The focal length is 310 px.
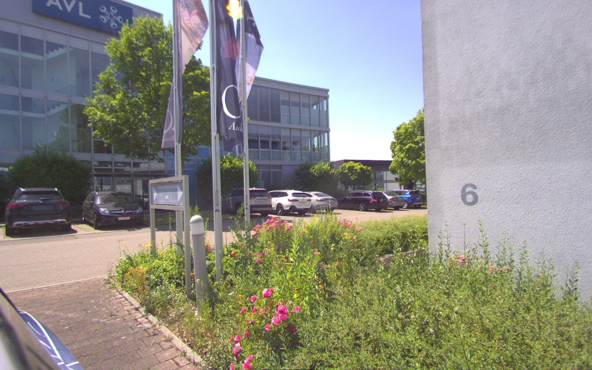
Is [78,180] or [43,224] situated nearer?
[43,224]

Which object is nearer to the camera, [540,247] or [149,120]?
[540,247]

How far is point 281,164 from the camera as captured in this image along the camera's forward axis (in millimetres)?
29816

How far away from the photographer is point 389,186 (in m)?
62.7

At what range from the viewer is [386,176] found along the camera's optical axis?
5082 cm

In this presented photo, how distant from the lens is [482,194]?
17.8ft

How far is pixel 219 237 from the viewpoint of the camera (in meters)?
10.7

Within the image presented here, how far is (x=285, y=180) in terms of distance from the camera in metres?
30.1

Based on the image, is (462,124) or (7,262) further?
(7,262)

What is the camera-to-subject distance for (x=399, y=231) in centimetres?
915

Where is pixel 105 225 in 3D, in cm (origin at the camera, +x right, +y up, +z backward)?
(-723, -155, -1195)

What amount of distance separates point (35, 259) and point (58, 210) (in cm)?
455

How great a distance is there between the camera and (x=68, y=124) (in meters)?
21.0

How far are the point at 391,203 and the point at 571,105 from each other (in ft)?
63.4

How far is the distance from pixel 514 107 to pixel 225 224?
12.0 meters

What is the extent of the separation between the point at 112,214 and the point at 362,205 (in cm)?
1590

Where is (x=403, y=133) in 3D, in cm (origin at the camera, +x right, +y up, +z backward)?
(1031, 454, -2829)

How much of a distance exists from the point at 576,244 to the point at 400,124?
31531 millimetres

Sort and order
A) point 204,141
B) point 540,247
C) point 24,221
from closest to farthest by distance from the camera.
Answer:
1. point 540,247
2. point 24,221
3. point 204,141

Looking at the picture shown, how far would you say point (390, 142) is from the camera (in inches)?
1346

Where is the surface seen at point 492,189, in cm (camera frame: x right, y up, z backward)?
(347, -10, -530)

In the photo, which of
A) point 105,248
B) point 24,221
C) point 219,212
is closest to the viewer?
point 219,212

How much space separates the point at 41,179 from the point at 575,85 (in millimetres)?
19984
